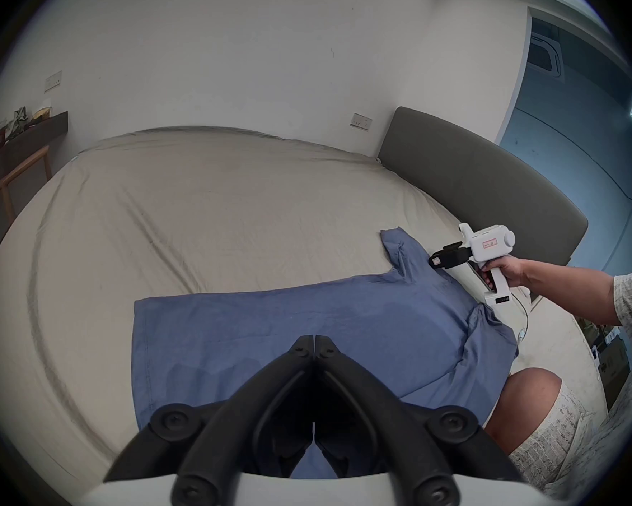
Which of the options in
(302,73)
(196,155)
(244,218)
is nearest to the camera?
(244,218)

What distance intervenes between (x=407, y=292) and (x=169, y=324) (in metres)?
0.40

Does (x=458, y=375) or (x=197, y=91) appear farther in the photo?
(x=197, y=91)

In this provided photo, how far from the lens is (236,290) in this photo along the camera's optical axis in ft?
0.90

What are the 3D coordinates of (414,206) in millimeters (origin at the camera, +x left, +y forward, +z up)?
(-439, 830, 207)

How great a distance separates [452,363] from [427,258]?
0.991 feet

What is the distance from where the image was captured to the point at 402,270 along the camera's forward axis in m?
0.43

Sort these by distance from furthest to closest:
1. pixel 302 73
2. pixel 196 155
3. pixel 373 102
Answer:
pixel 373 102
pixel 302 73
pixel 196 155

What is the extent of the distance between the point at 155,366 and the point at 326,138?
1.46 metres

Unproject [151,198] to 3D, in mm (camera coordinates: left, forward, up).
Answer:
(380, 361, 124)

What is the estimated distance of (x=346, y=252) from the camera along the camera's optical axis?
1.377 ft

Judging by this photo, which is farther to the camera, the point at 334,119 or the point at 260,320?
the point at 334,119

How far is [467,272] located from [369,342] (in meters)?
0.50

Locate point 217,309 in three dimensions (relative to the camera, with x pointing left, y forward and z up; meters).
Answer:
(0.128, 0.239, -0.074)

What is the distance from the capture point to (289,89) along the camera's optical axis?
944 millimetres

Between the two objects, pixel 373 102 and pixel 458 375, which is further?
pixel 373 102

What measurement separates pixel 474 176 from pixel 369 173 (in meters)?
0.60

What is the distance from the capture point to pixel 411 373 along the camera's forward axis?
24.5 centimetres

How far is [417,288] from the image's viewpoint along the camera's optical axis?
1.306 ft

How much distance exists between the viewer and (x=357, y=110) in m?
1.19

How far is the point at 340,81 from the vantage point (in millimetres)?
998

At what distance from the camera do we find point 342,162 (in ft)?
3.36

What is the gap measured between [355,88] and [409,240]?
1189mm
